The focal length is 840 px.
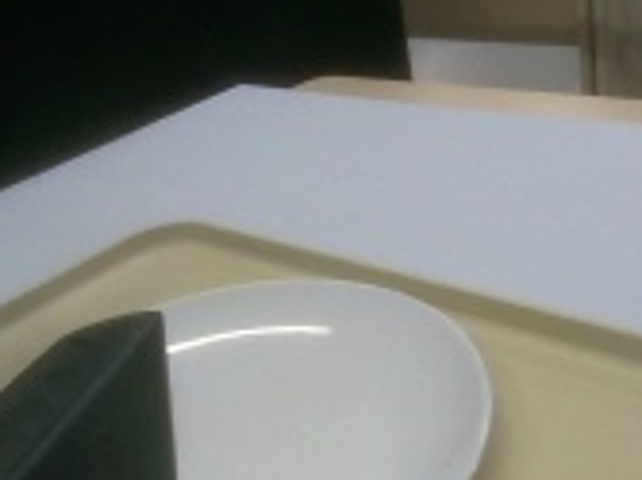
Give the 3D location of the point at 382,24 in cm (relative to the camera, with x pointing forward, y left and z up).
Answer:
(105.9, -8.0, 26.7)

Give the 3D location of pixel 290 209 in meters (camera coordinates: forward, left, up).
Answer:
(0.492, 0.016, 0.017)

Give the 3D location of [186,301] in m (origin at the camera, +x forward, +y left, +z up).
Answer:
(0.386, 0.060, -0.029)

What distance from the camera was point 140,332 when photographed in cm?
9.2

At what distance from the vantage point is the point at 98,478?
0.079 m

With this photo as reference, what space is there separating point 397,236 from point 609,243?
4.29 inches

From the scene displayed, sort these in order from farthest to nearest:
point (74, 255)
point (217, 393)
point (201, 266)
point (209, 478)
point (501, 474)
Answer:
1. point (74, 255)
2. point (201, 266)
3. point (217, 393)
4. point (209, 478)
5. point (501, 474)

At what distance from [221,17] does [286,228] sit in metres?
0.470

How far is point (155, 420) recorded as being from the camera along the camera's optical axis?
0.092m

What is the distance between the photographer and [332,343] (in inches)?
13.93

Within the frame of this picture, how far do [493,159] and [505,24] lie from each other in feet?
2.415

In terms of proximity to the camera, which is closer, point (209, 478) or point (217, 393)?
point (209, 478)

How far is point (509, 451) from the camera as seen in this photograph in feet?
0.901

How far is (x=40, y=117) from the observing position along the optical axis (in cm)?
75.6

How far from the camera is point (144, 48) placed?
2.692ft

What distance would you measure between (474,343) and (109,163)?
0.371 meters

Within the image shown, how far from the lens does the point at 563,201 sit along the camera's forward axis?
431mm

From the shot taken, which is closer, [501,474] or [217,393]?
[501,474]

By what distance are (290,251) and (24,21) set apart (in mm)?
431

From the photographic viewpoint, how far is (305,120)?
0.618 meters

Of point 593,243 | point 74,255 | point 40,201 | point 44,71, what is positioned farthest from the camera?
point 44,71

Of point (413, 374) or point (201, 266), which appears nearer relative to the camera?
point (413, 374)
